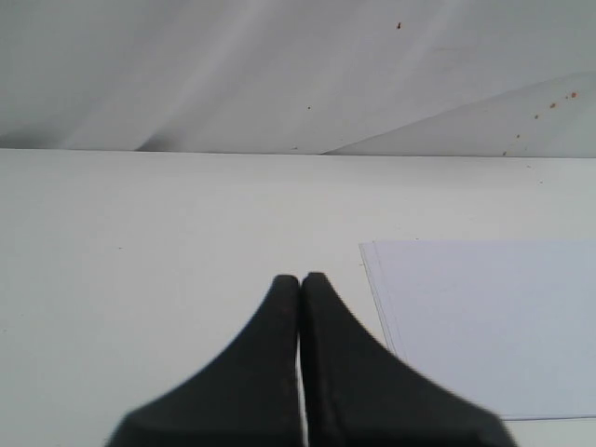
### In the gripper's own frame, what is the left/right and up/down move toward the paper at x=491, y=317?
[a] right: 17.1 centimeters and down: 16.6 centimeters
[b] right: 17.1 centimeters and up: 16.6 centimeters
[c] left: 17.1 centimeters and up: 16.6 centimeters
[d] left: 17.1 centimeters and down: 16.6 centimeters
a

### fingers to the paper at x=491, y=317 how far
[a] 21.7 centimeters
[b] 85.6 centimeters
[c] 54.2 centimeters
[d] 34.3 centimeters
d

